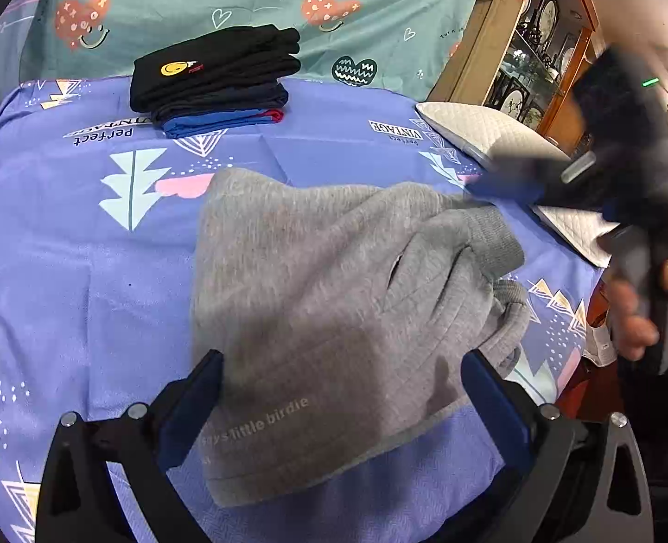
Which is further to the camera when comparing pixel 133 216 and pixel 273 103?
pixel 273 103

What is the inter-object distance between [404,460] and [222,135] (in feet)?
1.511

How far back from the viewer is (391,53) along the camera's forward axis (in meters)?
0.688

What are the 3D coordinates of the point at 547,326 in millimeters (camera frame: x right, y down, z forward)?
(271, 70, 285)

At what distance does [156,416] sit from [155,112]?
0.421 meters

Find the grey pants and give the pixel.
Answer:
(344, 309)

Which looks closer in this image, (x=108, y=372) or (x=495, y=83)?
(x=108, y=372)

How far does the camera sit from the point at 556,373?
8.87 inches

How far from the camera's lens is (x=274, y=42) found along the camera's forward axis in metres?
0.342

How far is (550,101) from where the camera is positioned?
1.463 m

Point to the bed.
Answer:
[66,263]

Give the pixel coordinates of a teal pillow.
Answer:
[251, 3]

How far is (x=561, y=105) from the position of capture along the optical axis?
4.151 feet

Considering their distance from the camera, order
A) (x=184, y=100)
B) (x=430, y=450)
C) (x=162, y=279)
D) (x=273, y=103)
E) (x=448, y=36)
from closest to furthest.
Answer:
(x=430, y=450) < (x=162, y=279) < (x=184, y=100) < (x=273, y=103) < (x=448, y=36)

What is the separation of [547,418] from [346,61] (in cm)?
89.5

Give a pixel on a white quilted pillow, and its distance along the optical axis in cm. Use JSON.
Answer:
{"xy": [492, 132], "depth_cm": 63.7}

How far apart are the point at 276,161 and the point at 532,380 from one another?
41.6 centimetres

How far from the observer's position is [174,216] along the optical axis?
0.268 m

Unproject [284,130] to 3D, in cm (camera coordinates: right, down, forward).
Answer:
(-8.6, -24.2, 44.6)

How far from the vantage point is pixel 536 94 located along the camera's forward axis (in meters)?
1.529

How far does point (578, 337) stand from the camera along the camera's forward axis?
0.278 metres
